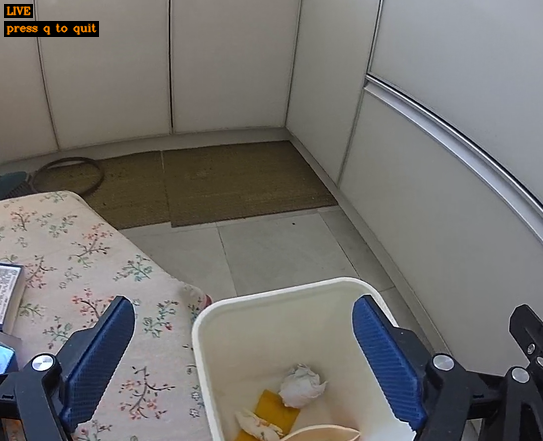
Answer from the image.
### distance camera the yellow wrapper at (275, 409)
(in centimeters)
About 44.2cm.

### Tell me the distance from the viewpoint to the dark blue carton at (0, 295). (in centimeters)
About 24.0cm.

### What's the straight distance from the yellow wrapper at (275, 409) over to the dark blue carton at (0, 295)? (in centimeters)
About 44.2cm.

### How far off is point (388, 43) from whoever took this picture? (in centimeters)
About 51.7cm.

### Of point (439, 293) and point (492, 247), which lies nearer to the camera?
Point (492, 247).

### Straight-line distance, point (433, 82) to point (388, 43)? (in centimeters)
About 14.6cm.

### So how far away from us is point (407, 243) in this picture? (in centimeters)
About 58.3cm.

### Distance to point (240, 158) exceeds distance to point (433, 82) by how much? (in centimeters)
About 58.7cm.

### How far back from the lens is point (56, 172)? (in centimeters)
About 84.2cm.

